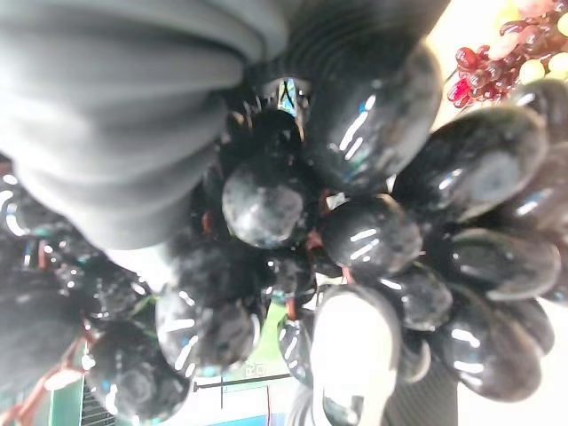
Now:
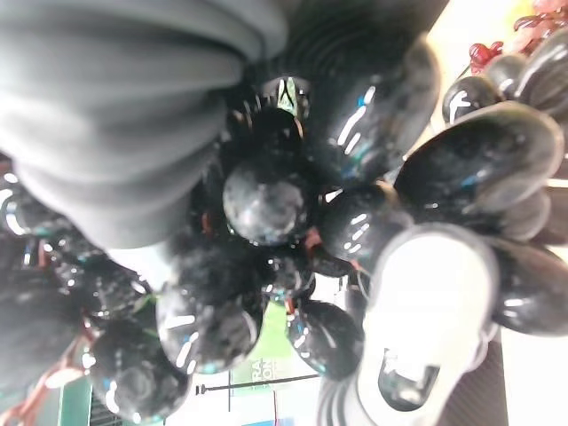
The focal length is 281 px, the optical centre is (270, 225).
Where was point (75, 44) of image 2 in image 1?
on the gripper
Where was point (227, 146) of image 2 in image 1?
on the gripper
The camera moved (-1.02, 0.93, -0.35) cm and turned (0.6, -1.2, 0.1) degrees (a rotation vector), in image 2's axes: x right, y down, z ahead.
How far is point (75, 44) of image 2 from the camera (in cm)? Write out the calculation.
Same point in image 1: it moves with the camera, so can't triangulate
Depth by eye ≈ 4.0 cm
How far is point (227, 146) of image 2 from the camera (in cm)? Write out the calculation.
Same point in image 1: it moves with the camera, so can't triangulate
Depth by eye ≈ 7.6 cm
